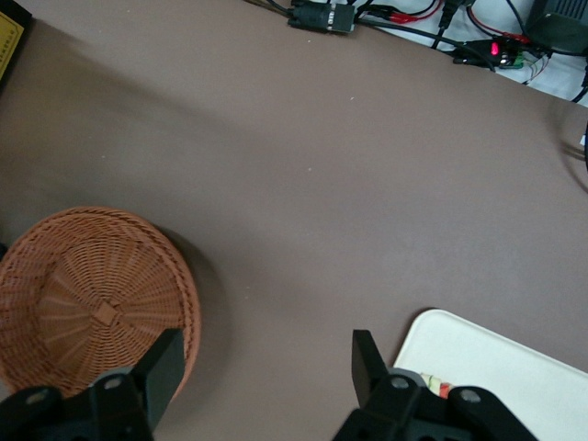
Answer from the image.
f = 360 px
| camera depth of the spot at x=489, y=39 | 475 mm |
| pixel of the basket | x=87, y=299 |
